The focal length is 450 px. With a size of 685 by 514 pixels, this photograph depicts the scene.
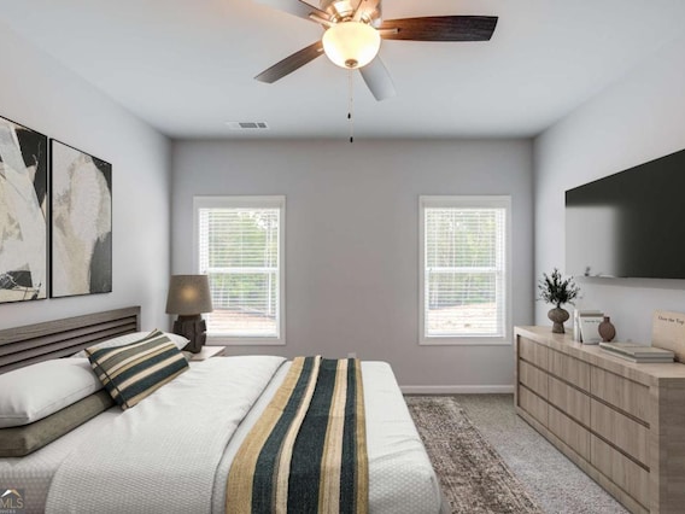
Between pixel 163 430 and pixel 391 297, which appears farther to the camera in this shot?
pixel 391 297

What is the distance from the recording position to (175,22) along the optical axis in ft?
8.34

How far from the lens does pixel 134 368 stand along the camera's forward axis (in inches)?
95.4

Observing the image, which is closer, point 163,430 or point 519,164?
point 163,430

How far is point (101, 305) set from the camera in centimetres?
351

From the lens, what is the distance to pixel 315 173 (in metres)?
4.87

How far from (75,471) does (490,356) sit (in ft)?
13.6

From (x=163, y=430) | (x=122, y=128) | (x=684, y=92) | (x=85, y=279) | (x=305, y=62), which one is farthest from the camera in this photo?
(x=122, y=128)

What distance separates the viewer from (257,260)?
490cm

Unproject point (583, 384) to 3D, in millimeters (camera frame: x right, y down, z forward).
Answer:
(1624, 859, 3080)

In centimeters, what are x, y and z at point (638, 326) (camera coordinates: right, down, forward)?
(205, 48, 317)

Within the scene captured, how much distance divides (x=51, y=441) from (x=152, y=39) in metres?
2.26

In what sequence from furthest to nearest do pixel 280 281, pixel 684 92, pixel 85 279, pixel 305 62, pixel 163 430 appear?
pixel 280 281 > pixel 85 279 > pixel 684 92 > pixel 305 62 > pixel 163 430

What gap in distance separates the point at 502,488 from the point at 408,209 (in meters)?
2.86

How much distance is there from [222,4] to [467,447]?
3.33m

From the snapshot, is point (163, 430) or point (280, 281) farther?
point (280, 281)

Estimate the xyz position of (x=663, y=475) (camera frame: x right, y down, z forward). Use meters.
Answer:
(1.64, 1.12, 2.33)

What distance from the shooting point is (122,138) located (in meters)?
3.84

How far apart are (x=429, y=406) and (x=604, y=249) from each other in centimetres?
209

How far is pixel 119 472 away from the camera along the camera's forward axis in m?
1.61

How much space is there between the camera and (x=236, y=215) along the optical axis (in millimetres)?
4907

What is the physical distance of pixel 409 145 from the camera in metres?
4.89

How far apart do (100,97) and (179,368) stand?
2247mm
